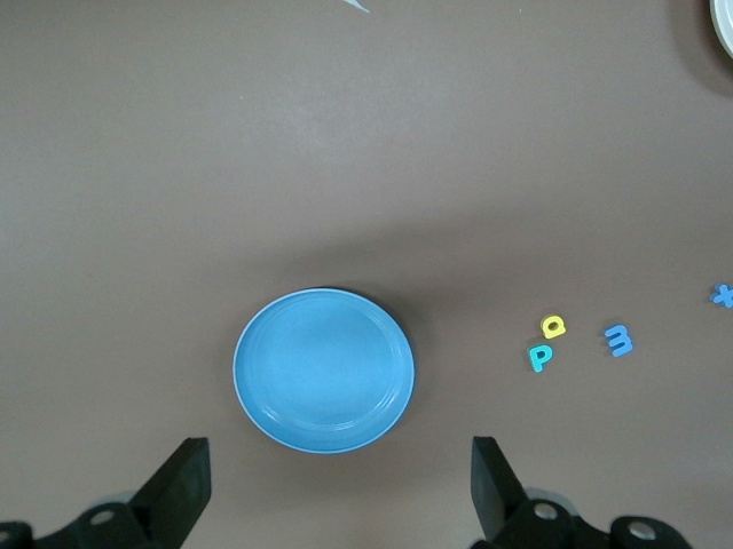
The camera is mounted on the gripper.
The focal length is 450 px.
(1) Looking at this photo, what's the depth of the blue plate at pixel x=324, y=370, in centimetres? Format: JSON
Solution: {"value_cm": 50.4}
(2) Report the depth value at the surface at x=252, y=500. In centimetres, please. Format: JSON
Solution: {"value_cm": 55.3}
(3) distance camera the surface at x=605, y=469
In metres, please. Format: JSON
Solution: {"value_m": 0.551}
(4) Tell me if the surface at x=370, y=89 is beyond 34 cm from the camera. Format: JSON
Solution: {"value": true}
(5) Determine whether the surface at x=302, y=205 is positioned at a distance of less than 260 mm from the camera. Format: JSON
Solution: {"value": false}
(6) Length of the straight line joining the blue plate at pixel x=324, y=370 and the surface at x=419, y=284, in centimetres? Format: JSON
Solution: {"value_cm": 14.5}
